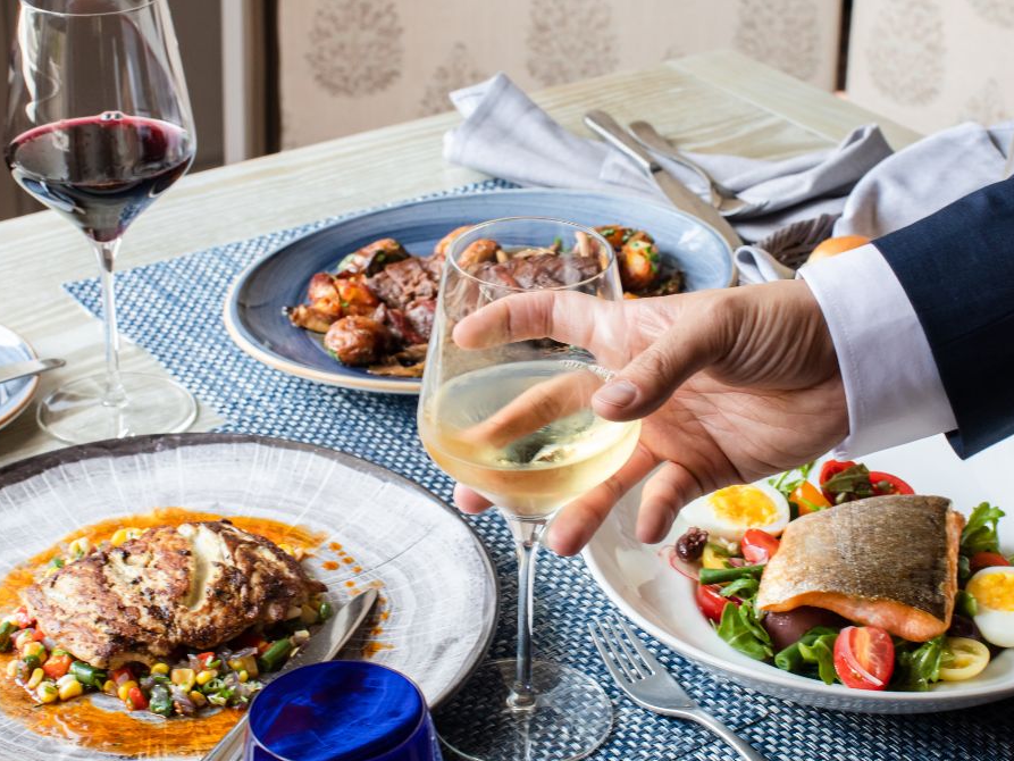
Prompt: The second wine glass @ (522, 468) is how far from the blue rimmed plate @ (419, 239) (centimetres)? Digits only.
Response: 46.5

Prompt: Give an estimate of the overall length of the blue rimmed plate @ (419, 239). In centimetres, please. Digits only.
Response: 27.5

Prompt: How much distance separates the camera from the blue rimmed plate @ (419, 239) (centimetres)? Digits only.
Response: 116.1

